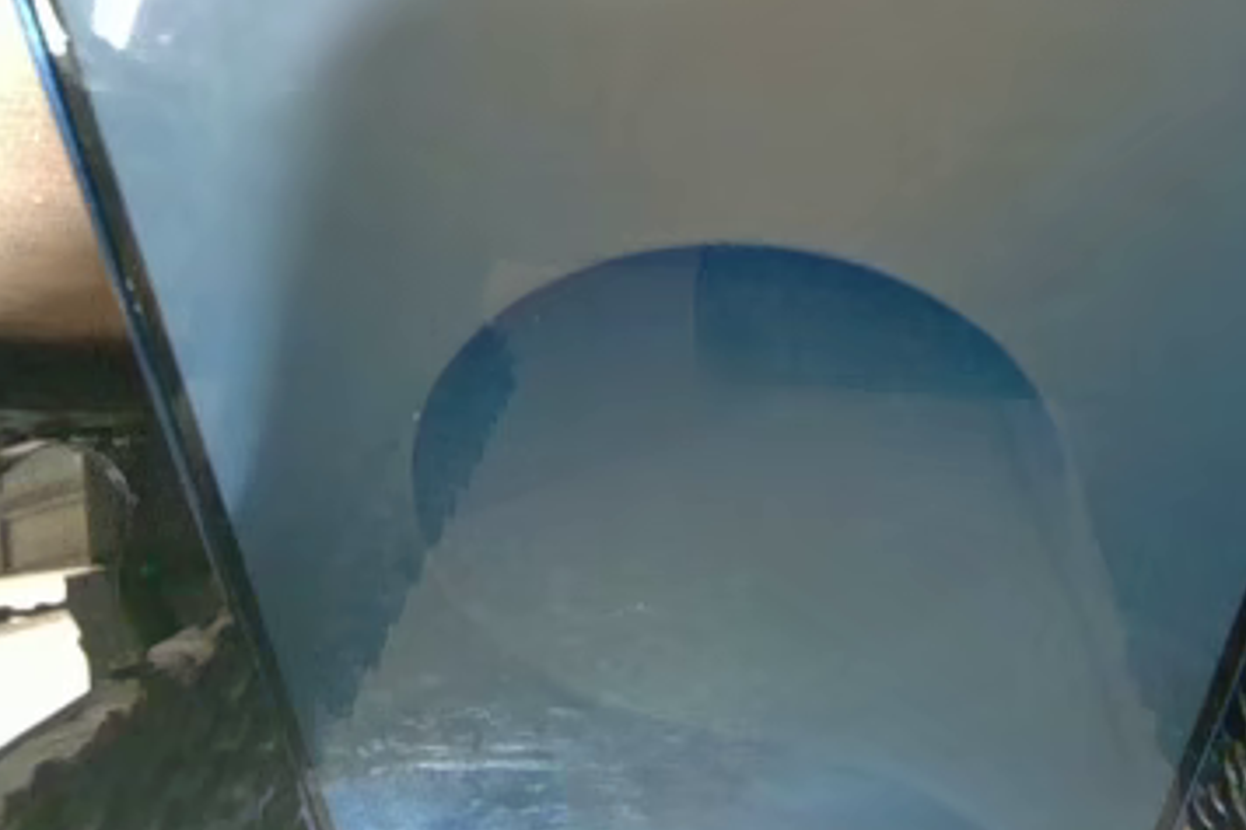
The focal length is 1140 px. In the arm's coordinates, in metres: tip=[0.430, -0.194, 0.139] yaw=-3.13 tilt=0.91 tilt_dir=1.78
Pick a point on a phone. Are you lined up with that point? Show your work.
Phone: at (768, 99)
Where the gripper would land, going straight down: (753, 677)
Error right in the image ≈ 0.009 m
Error up in the image ≈ 0.041 m
Image right, in the arm's axes = (cos(yaw), sin(yaw)) = (cos(-3.13), sin(-3.13)) = (-1.000, -0.012)
Image up, in the arm's axes = (-sin(yaw), cos(yaw)) = (0.012, -1.000)
Move = error right × image right + error up × image up = 0.009 × (-1.000, -0.012) + 0.041 × (0.012, -1.000) = (-0.009, -0.041) m
New position = tip + move = (0.430, -0.194) + (-0.009, -0.041) = (0.421, -0.235) m
Length of the move = √((-0.009)² + (-0.041)²) = 0.042 m
Lined up (within 0.02 m)? 0.042 ≥ 0.02, so no
